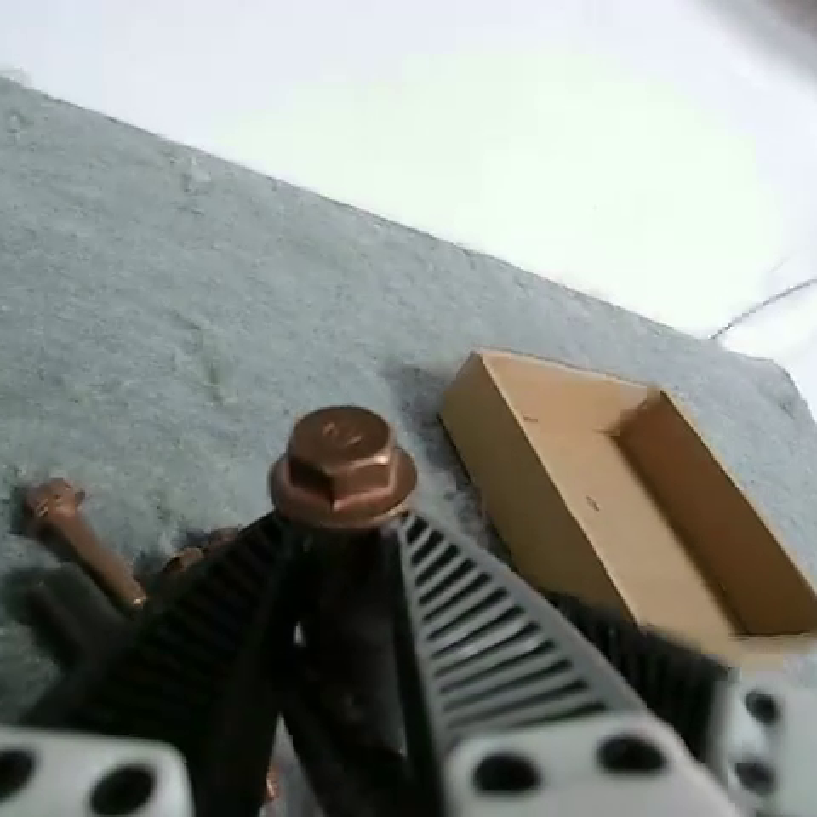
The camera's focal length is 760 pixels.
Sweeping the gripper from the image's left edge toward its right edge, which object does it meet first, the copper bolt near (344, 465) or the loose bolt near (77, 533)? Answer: The loose bolt
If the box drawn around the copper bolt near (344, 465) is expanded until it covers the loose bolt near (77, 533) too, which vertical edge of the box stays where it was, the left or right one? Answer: Right
